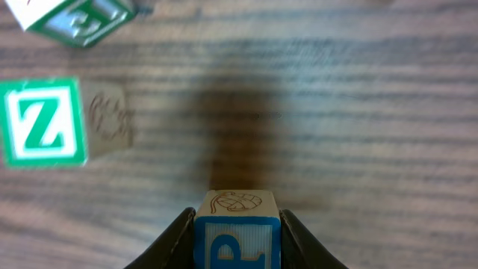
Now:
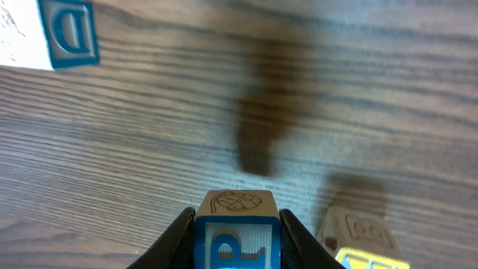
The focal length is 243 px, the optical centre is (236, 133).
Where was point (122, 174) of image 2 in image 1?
out of view
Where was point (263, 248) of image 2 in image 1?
moved
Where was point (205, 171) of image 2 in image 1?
out of view
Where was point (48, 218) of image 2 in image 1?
out of view
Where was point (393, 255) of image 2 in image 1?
out of view
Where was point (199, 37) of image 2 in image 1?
[65, 245]
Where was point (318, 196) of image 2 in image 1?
out of view
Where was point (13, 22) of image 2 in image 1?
out of view
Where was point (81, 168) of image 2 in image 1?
out of view
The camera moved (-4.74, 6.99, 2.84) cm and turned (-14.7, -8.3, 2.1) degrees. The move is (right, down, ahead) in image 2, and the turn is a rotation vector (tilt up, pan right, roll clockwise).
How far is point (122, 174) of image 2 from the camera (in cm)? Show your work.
In image 1: out of view, so can't triangulate
Estimated depth ≈ 15.3 cm
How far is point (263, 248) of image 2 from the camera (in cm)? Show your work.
In image 1: it moved, so can't triangulate
Estimated depth ≈ 8.1 cm
